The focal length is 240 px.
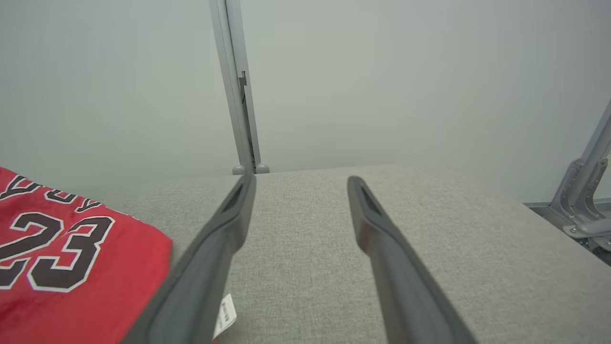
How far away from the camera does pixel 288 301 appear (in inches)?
7.38

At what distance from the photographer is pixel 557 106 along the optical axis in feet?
2.099

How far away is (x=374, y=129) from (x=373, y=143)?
1.66 inches

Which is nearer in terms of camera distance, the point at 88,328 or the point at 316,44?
the point at 88,328

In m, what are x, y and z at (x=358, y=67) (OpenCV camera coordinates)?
(0.137, -0.256, 0.586)

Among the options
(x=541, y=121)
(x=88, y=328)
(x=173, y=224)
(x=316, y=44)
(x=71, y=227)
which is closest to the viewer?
(x=88, y=328)

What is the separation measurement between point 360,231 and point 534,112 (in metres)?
0.877

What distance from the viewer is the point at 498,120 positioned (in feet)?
2.157

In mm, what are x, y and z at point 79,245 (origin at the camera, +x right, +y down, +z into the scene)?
(-202, 69, 201)

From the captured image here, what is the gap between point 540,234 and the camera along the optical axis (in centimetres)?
24.4

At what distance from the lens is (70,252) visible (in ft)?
0.637

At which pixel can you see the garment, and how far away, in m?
(71, 267), 0.188 m

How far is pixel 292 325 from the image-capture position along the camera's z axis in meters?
0.171

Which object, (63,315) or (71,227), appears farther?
(71,227)

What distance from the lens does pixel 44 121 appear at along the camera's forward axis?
2.009 feet

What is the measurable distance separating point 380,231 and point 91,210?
0.972 ft

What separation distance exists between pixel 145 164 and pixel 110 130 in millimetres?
125

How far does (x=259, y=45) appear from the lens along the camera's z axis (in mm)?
558

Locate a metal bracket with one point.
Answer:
[582,201]
